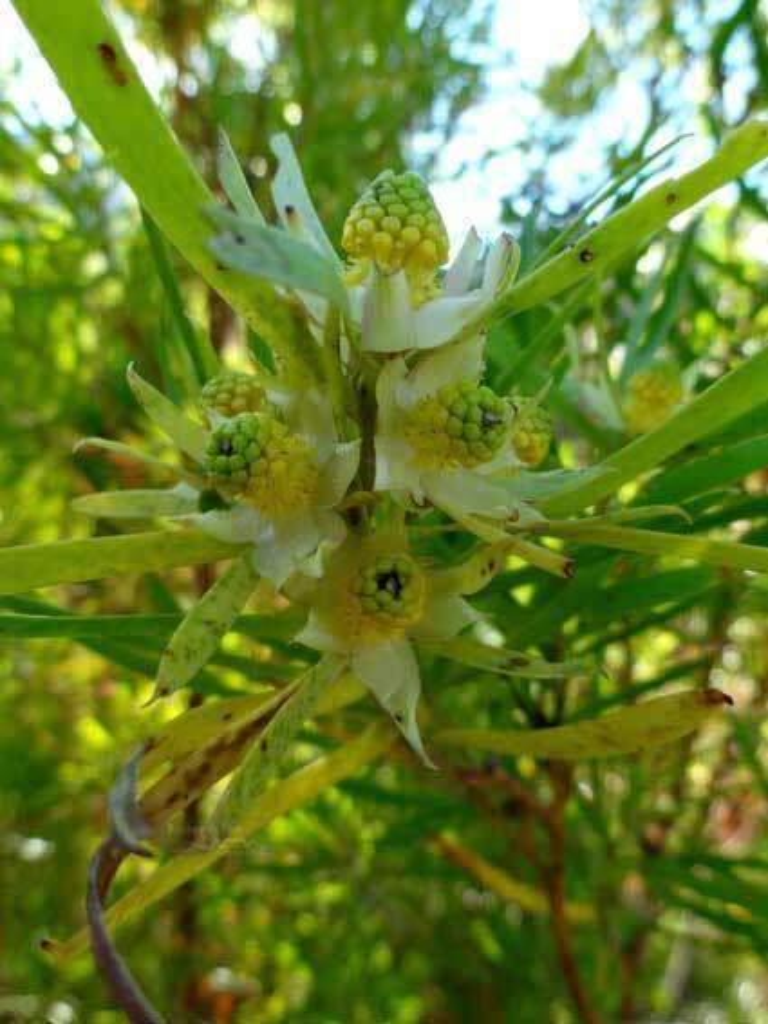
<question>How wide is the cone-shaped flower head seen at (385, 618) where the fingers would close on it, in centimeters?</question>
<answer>1.9</answer>
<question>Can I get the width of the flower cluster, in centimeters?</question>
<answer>4.7</answer>
